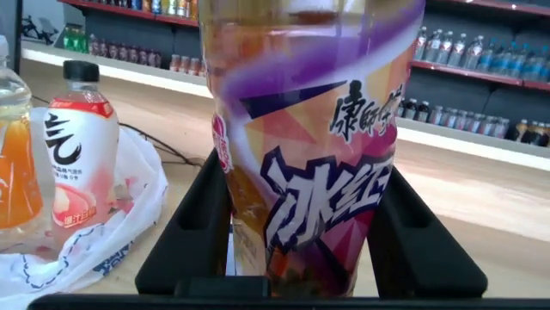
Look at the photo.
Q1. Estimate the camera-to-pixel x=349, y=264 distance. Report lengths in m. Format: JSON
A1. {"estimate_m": 0.094}

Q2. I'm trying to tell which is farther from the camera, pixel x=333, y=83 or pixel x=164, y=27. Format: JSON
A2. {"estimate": "pixel x=164, y=27"}

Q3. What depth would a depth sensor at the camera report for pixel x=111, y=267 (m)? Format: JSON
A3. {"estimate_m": 0.304}

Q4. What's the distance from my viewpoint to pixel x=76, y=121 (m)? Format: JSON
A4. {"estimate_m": 0.270}

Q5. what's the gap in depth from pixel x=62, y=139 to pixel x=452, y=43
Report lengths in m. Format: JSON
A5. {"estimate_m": 1.469}

